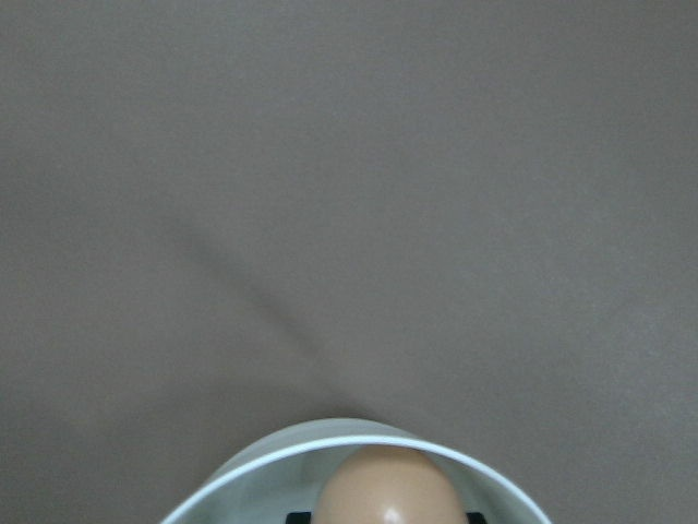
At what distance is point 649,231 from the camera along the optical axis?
0.172 meters

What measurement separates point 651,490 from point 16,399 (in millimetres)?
208

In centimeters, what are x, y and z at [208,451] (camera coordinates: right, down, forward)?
(-4.3, 5.7, 15.5)

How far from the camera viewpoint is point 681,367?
176mm

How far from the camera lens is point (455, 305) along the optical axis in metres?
0.164

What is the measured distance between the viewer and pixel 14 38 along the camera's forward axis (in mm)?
142

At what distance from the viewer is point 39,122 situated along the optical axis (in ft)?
0.471

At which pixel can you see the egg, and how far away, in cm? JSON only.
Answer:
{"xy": [387, 492], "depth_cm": 13.2}

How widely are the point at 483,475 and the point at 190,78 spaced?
13.9 cm

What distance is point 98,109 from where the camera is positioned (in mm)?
146

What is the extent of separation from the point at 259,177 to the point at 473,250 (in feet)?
0.235

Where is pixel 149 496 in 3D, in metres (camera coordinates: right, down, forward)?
(-0.060, 0.070, 0.153)

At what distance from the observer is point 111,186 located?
14.7 centimetres

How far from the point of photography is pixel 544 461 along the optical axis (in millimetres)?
171

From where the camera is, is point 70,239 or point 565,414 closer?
point 70,239

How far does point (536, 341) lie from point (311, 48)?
0.385 ft
